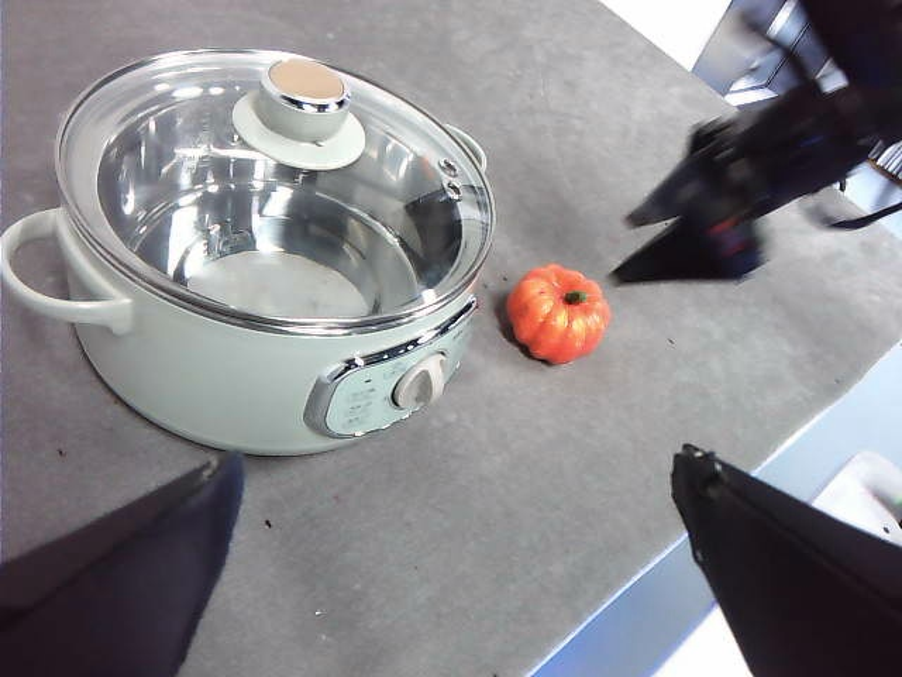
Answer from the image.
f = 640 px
finger alignment to the lid (centimeters; count right and up as positive)	(-13.9, 1.2)
TCP approach distance the orange pumpkin (centimeters)	36.6
jaw tips to the pot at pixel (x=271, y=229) forward along the gripper's pointing direction (centimeters)	36.1
the pot left or right of hand	left
required lateral move for the orange pumpkin	right
